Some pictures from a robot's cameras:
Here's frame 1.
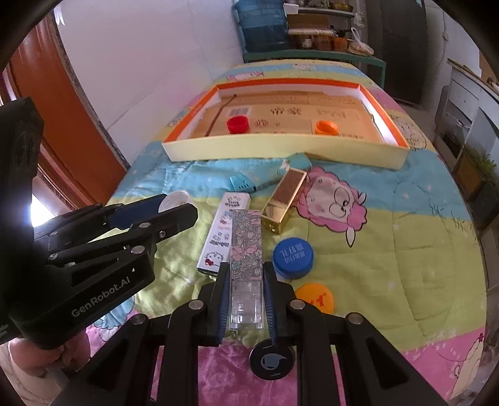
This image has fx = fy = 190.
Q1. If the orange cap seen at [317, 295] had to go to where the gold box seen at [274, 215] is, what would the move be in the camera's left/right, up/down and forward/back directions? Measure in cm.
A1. left 2.5, up 5.3, forward 3.6

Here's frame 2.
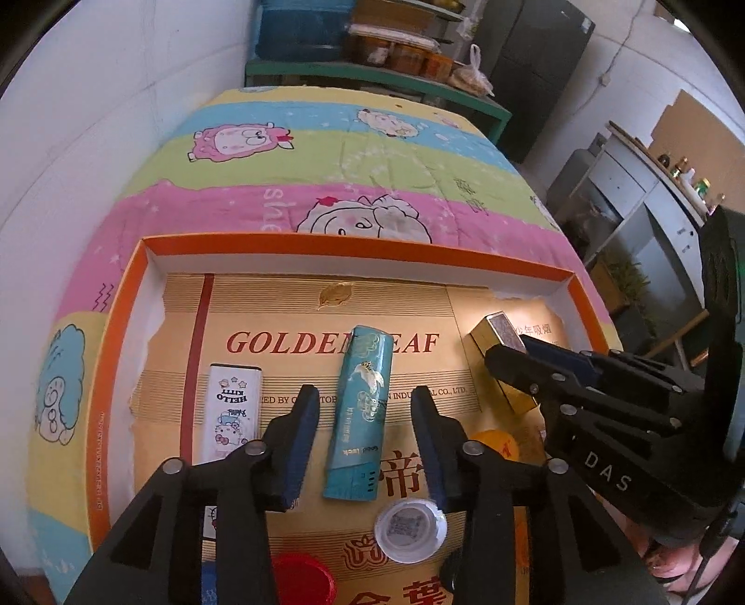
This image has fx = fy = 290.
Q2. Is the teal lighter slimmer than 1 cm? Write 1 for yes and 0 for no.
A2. 0

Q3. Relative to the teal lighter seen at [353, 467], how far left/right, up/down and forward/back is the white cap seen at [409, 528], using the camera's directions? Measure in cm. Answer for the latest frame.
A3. right 2.5, down 3.5, back 0.1

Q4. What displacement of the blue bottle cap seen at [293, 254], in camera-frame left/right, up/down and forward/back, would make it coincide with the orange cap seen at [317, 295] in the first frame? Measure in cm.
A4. right 1.4, down 2.5, back 1.8

